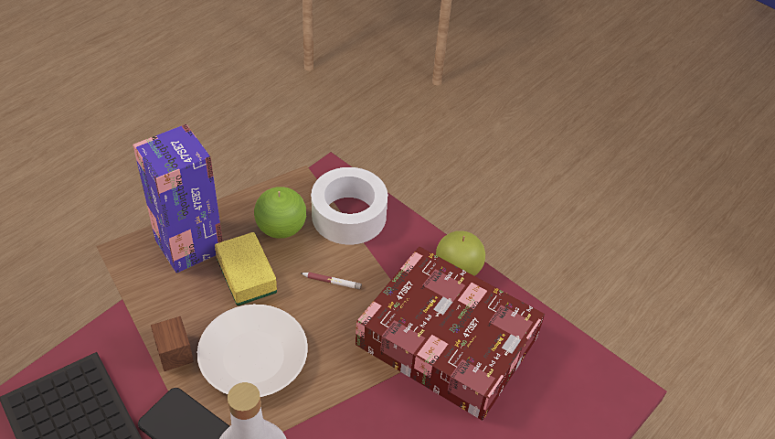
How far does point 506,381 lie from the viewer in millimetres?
1186

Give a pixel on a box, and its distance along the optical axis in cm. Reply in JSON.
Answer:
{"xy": [180, 196], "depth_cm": 118.4}

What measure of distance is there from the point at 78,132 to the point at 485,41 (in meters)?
1.23

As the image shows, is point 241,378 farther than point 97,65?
No

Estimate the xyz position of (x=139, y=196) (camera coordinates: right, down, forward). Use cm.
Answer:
(-63.3, -5.9, 227.5)

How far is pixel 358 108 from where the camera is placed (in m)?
2.53

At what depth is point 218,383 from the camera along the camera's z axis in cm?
115.4

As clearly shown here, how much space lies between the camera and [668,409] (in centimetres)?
195.0

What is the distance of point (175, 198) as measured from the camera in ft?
3.88

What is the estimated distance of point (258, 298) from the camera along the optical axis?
126.3 cm

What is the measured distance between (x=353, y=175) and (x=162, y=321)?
1.209 ft

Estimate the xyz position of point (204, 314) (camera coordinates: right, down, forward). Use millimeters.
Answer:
(-256, 132, 1245)

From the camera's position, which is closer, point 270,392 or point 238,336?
point 270,392

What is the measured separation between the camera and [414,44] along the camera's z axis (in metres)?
2.73

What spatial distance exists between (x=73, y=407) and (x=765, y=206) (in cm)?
188.3

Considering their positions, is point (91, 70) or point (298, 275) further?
point (91, 70)

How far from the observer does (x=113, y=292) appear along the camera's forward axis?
6.820ft

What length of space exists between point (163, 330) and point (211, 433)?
0.502 ft
